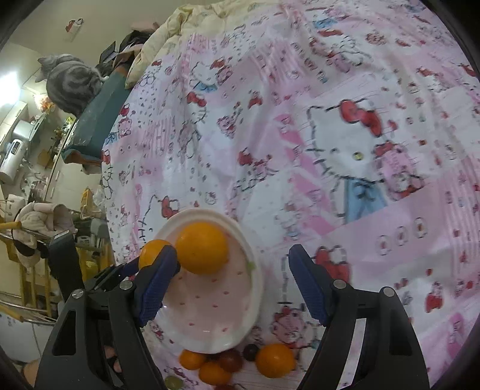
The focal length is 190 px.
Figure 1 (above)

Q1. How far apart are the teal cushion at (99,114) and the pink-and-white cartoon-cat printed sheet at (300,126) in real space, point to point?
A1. 57.2 cm.

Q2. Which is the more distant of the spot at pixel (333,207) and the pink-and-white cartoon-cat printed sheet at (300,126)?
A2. The pink-and-white cartoon-cat printed sheet at (300,126).

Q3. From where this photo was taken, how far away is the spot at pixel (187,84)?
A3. 31.4 cm.

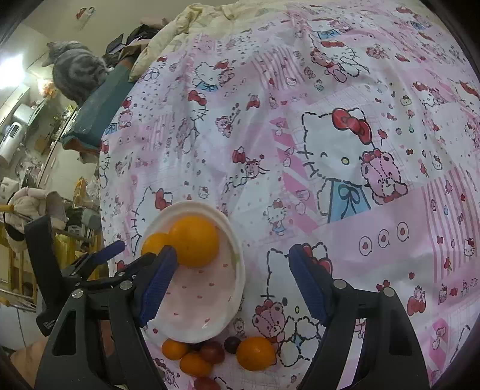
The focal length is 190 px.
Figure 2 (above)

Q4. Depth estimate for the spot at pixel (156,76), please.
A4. 43.9 cm.

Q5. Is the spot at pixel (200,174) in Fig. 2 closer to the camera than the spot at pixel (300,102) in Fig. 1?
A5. No.

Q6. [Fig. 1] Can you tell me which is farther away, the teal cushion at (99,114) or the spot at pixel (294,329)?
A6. The teal cushion at (99,114).

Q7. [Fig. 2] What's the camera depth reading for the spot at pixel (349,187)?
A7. 15.6 cm.

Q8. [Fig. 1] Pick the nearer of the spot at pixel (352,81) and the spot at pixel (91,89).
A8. The spot at pixel (352,81).

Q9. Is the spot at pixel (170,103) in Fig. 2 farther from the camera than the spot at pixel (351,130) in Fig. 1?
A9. Yes.

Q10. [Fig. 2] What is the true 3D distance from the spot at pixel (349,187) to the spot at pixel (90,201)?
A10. 221.4 cm.

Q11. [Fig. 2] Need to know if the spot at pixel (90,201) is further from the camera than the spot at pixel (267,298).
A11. Yes.

